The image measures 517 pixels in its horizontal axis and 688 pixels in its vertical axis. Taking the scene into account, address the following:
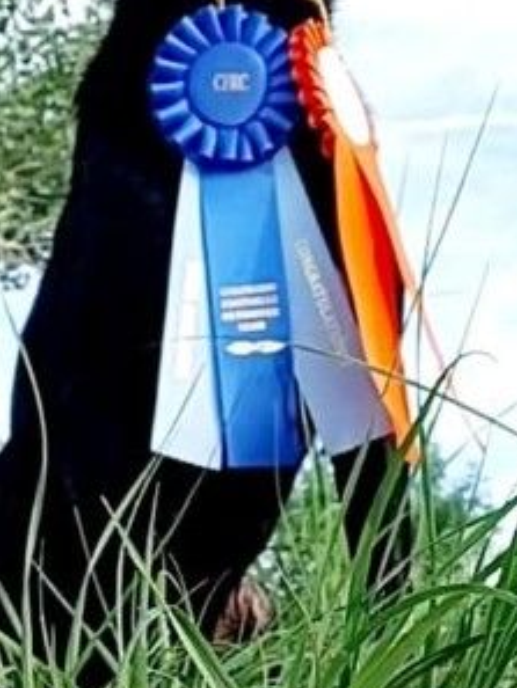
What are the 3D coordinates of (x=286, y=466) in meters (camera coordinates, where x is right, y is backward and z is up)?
(0.03, -2.67, -0.15)

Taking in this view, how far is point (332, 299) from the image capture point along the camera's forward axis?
2.65m

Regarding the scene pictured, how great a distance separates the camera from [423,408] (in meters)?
1.77

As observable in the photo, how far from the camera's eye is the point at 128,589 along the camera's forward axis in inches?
96.2

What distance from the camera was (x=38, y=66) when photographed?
225 inches

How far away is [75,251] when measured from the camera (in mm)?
2719

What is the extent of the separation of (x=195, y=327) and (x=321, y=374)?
0.54 ft

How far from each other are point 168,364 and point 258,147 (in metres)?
0.30

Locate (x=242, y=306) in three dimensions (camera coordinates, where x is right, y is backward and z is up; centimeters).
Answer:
(-2, -262, 5)

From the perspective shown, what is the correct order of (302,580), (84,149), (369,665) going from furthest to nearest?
(84,149), (302,580), (369,665)

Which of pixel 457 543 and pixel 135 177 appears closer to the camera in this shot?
pixel 457 543

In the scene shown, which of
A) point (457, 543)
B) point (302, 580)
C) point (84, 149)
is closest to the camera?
point (457, 543)

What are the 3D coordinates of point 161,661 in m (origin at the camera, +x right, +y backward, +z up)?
(-0.10, -2.15, -0.32)

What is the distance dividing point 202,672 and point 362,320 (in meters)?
0.87

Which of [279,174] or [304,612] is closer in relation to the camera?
[304,612]

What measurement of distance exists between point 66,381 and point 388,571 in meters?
0.64

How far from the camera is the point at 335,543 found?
7.66 feet

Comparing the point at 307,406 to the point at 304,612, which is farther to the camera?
the point at 307,406

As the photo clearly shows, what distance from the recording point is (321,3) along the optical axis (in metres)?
2.78

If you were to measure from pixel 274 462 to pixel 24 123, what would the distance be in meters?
3.16

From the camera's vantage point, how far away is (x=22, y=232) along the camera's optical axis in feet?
18.7

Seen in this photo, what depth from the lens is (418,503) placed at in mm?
2113

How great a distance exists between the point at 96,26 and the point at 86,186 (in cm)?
307
